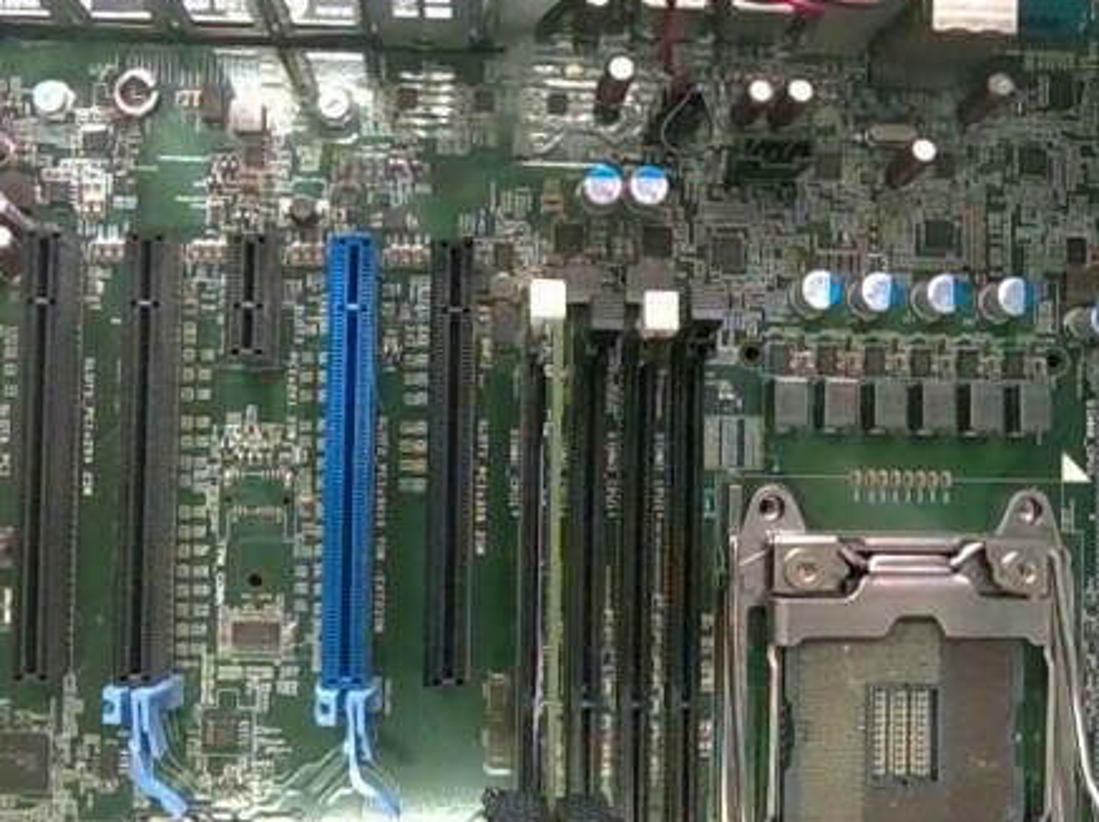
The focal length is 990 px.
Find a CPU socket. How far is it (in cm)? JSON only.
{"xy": [909, 770], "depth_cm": 20.7}
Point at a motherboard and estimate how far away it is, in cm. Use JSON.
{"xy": [544, 421], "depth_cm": 20.7}
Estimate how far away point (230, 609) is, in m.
0.205
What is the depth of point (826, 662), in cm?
20.6
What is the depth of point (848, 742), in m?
0.206
